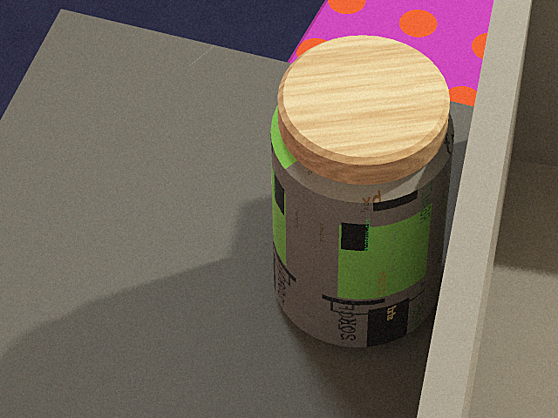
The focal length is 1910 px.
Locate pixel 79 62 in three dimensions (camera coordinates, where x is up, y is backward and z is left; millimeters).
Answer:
(66, -854, 89)

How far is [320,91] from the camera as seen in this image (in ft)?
2.246

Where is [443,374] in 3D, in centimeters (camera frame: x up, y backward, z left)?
(-5.3, -60.9, -5.2)

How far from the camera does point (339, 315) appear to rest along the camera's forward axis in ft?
2.415

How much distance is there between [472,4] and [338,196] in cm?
22.5

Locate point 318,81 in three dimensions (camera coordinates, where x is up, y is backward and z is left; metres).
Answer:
(0.046, -0.688, -0.014)

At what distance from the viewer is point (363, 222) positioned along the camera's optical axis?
0.688m

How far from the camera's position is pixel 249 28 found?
1.995 meters

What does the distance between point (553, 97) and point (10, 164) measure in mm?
232

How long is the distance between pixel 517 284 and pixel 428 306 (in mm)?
42

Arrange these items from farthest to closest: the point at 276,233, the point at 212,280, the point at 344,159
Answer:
the point at 212,280 > the point at 276,233 > the point at 344,159

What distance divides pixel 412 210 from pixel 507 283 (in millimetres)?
99

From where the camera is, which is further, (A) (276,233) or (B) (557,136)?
(B) (557,136)

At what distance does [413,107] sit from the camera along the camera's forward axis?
0.679 m

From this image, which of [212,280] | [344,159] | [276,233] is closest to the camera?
[344,159]

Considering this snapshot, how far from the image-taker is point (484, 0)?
87.6 cm

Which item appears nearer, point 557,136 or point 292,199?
point 292,199

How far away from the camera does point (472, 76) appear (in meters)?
0.848

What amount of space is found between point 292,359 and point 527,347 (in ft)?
0.304

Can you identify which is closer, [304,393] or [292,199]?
[292,199]

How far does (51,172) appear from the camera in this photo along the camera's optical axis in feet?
2.674

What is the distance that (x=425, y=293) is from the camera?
743mm

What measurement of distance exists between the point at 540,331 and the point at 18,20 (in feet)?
4.348
